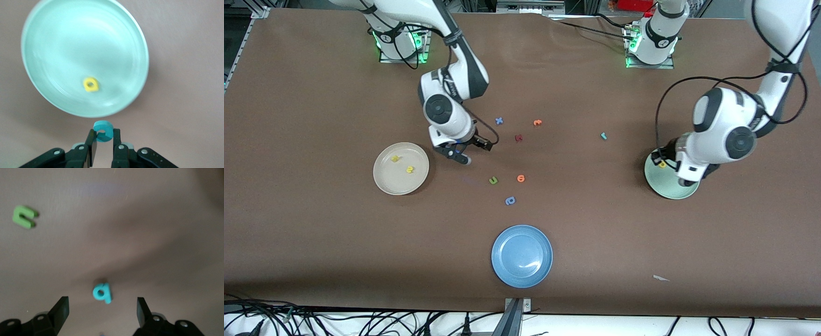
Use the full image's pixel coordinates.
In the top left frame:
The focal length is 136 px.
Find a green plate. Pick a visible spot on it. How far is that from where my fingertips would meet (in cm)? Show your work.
Where the fingertips would meet: at (104, 136), depth ≈ 16.4 cm
Green plate: at (136, 45), depth ≈ 20.9 cm
Ahead = object depth - fingertip depth = 20.9 - 16.4 = 4.5 cm
Right of the fingertips ≈ 4.6 cm
Down from the fingertips ≈ -12.4 cm
Distance = √(ahead² + right² + down²) = √(4.5² + 4.6² + (-12.4)²) = 14.0 cm
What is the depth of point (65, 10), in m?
0.199
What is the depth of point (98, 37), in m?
0.215
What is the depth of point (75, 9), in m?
0.199
